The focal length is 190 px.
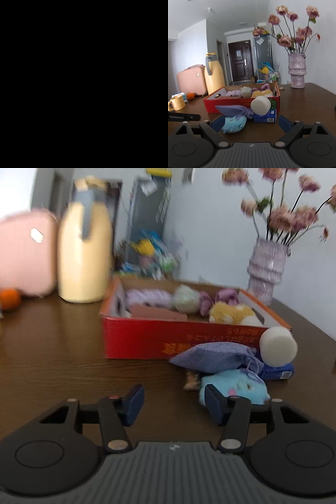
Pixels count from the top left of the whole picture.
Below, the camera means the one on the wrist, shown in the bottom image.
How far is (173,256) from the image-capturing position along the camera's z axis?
200.6cm

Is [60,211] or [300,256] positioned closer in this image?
[300,256]

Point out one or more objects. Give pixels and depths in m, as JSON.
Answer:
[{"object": "brown table", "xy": [60, 349], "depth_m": 0.279}, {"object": "blue plush toy", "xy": [238, 385], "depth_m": 0.208}]

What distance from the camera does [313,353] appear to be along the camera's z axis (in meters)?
0.38

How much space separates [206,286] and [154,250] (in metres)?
2.17

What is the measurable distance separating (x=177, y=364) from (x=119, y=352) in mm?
86

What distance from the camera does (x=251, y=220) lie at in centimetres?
91.6

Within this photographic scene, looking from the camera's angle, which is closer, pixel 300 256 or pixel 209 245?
pixel 300 256

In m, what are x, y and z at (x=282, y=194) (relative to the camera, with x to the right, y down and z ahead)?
(0.551, -0.704, 0.630)

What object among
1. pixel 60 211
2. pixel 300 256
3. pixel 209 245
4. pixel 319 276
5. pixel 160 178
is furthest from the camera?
pixel 60 211

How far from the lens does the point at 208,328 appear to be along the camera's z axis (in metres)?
0.27

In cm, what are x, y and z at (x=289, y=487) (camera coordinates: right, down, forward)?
(3.2, 4.0, 3.1)

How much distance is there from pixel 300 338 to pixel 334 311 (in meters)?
0.26

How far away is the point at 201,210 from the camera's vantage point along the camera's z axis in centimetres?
150.8

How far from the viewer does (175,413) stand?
0.21 metres

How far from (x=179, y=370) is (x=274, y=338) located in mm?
149

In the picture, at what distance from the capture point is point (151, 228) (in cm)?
266.7

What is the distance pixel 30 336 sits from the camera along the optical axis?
0.29 metres
